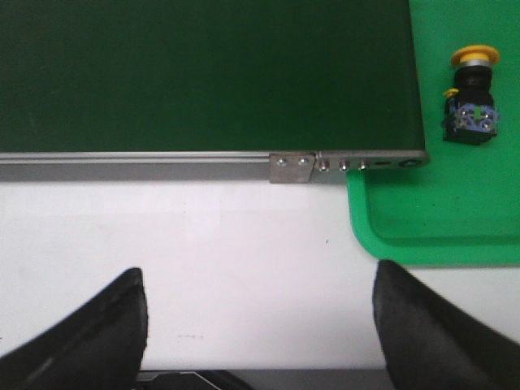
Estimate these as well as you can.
Give the horizontal offset in the image from the fingertips to the green tray at pixel x=450, y=211. No need to be exact. -> Right: 155 millimetres
How far forward, along the gripper's axis, is the green tray at pixel x=450, y=211 from the tips of the jaws? No need to be exact. -> ~207 millimetres
